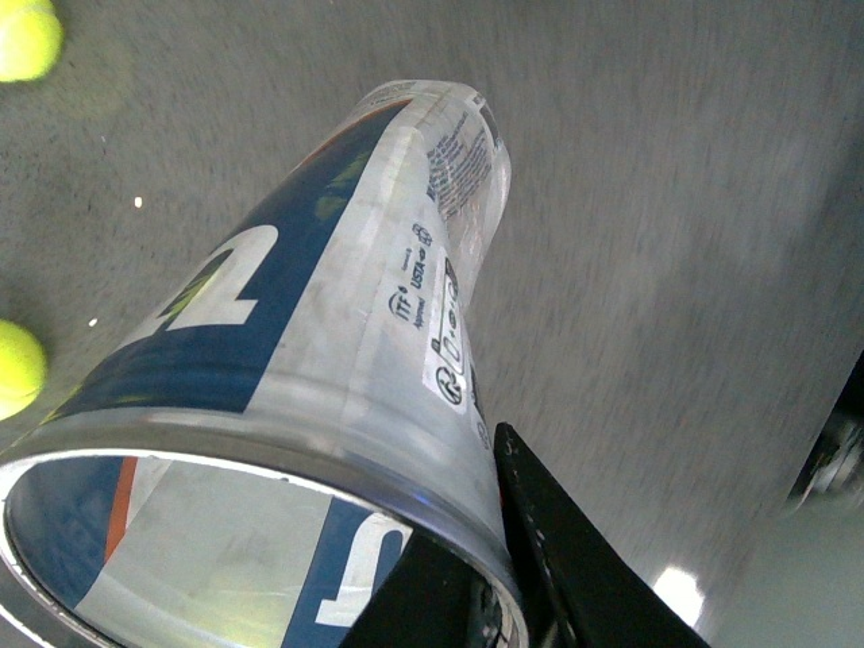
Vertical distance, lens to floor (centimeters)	32.5
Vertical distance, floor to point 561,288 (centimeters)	0.0
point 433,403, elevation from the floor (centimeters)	25.4
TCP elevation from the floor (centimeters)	22.5
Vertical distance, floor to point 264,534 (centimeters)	21.8
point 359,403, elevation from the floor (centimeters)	26.3
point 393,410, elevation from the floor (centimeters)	26.0
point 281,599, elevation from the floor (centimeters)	22.3
